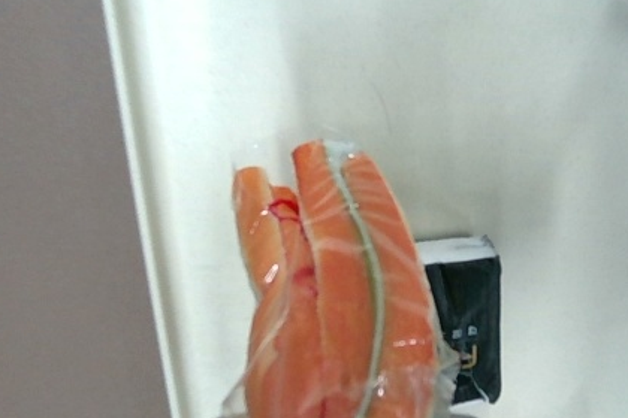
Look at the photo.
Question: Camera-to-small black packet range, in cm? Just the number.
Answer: 22.0

